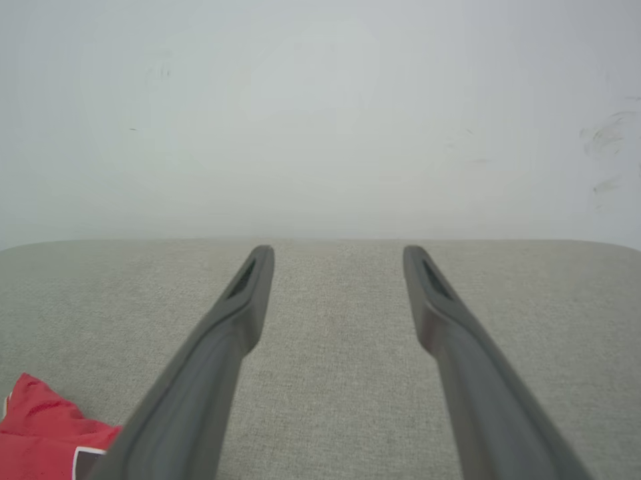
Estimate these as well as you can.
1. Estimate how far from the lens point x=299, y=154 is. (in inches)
23.7 inches.
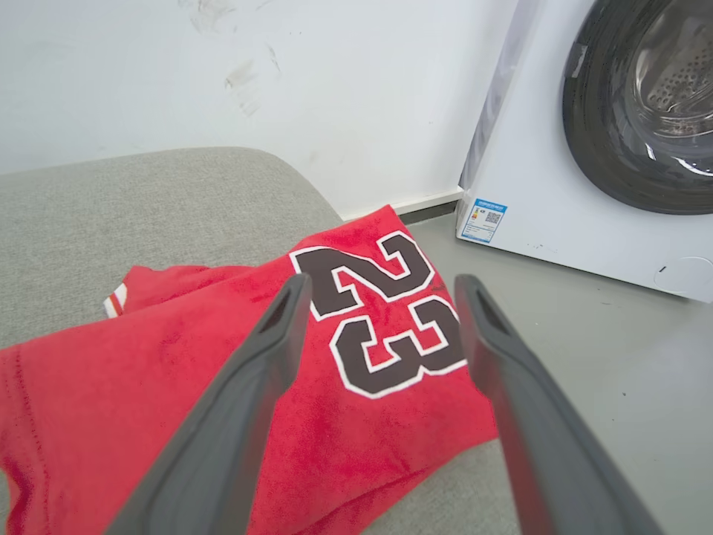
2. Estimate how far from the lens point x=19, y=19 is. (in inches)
14.5 inches.
